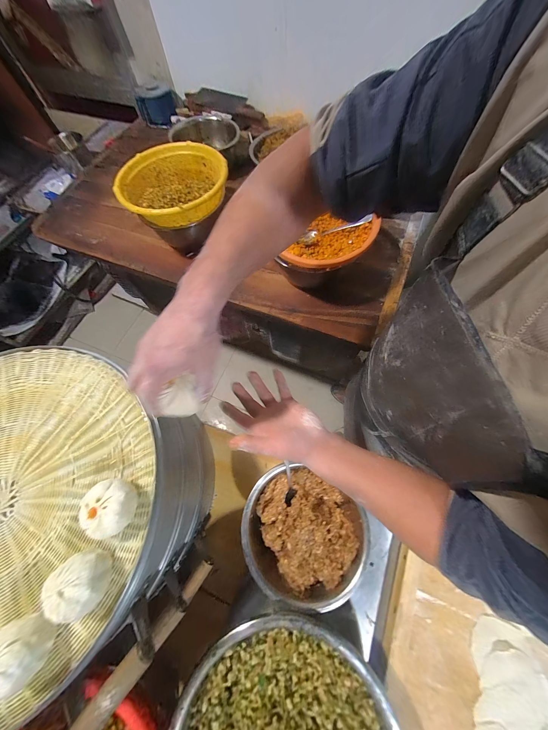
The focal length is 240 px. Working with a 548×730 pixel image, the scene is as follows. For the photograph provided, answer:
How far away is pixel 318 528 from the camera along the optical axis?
48.6 cm

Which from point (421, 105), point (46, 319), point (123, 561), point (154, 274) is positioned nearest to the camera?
point (421, 105)

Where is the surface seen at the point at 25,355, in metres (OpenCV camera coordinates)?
(-0.509, -0.019, 0.481)

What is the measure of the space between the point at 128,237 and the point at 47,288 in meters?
1.520

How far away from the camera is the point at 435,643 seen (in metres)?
0.437

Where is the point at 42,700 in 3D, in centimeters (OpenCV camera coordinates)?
(-29.0, 42.2, 29.6)

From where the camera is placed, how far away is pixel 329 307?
0.689 metres

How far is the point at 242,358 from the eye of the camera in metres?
1.465

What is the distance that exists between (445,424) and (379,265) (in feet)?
2.091

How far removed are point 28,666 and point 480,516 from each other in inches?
21.90

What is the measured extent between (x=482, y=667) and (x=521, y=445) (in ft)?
1.860

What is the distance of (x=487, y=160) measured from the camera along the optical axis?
18.7 cm

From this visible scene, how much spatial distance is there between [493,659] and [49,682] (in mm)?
706

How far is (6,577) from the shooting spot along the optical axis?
0.351 meters

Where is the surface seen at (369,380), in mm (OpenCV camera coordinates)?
(183, 29, 449)

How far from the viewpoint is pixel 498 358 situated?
0.210 m

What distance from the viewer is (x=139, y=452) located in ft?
1.317

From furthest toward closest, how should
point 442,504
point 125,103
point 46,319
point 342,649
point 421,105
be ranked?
point 46,319
point 125,103
point 342,649
point 442,504
point 421,105

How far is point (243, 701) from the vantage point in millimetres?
415

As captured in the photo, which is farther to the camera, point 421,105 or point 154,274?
point 154,274

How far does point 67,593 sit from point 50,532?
127mm

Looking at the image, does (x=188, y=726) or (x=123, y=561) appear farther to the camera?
(x=188, y=726)

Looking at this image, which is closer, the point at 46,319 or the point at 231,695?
the point at 231,695
